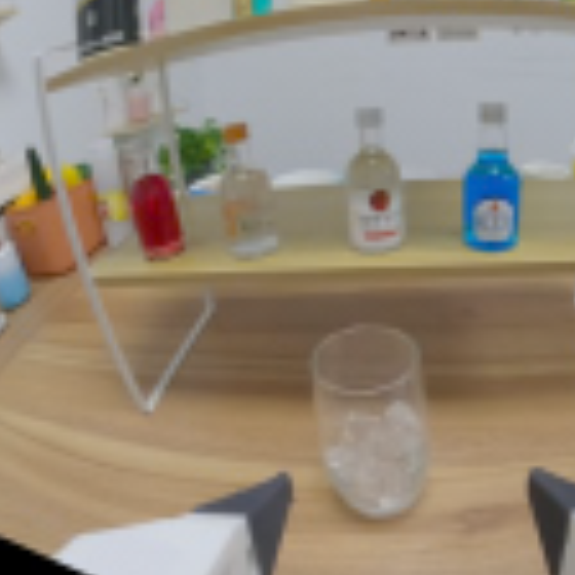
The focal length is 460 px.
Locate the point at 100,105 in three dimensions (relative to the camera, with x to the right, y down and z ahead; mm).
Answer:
(-682, -596, 1358)

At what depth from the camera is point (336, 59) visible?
6.107 ft

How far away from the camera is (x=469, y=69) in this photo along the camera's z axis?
172.1 centimetres

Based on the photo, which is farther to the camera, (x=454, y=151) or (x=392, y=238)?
(x=454, y=151)

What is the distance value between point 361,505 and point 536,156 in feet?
6.775

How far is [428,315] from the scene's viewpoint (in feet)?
1.656

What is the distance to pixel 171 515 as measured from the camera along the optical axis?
0.325m

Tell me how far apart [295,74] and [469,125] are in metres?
0.858

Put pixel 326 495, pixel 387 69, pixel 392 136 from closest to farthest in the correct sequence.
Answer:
1. pixel 326 495
2. pixel 387 69
3. pixel 392 136

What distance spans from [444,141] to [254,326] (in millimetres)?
1730

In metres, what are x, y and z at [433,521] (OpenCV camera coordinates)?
(0.095, 0.170, 0.279)

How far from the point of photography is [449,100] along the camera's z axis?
182.2 cm

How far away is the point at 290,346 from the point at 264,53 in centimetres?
184.4

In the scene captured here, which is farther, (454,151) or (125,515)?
(454,151)

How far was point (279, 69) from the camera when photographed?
6.403ft

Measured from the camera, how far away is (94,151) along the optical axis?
0.793 m

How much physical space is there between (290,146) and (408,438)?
2041 millimetres

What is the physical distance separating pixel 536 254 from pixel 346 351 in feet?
0.474

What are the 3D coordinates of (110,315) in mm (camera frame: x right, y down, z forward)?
(-270, 44, 639)

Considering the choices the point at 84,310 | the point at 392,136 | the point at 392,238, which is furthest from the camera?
the point at 392,136

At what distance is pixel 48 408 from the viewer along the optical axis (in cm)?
46.6

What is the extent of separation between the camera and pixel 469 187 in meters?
0.272

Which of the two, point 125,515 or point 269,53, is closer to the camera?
point 125,515
